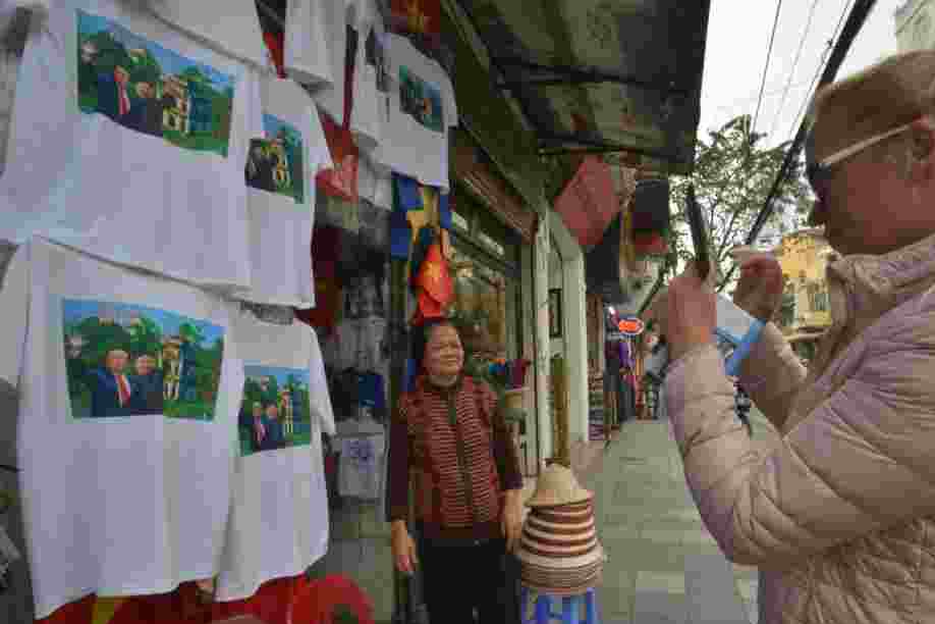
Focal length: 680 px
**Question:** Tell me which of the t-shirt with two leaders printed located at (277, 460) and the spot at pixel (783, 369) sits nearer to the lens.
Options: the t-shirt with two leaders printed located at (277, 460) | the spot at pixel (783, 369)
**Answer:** the spot at pixel (783, 369)

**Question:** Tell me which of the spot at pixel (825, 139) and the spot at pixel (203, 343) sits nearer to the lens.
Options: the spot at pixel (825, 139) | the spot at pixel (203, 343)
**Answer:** the spot at pixel (825, 139)

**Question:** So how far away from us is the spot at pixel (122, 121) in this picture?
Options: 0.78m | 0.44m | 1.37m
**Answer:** 1.37m

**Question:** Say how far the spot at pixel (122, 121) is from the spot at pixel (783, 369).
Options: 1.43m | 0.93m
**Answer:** 1.43m

